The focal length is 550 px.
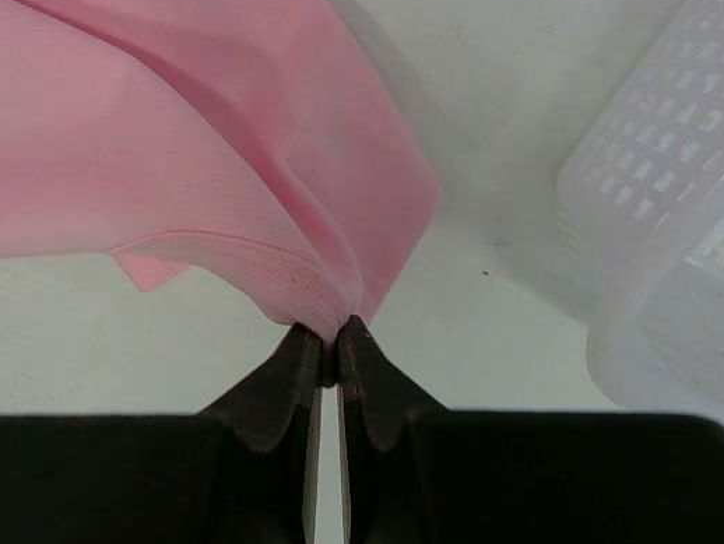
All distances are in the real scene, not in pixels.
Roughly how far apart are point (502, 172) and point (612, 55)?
6.4cm

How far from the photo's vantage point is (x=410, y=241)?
0.772ft

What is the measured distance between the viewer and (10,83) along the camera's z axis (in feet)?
0.562

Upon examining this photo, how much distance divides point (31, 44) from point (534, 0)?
18.1cm

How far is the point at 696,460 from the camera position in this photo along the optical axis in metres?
0.033

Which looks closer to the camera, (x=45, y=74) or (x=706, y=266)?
(x=45, y=74)

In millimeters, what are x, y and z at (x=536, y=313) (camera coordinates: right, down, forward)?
(90, 22, 293)

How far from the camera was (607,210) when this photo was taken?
200 mm

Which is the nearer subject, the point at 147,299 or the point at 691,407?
the point at 691,407

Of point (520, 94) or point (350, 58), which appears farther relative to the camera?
point (520, 94)

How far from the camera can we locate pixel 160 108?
6.95 inches

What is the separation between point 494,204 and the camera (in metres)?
0.253

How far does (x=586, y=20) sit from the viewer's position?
0.217 meters

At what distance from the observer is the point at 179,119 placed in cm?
17.7

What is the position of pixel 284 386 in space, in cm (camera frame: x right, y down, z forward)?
(-1.3, 1.9, 9.1)

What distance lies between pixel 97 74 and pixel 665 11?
220mm

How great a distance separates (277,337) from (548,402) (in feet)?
0.559

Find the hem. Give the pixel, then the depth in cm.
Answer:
(308, 291), 13.2 cm
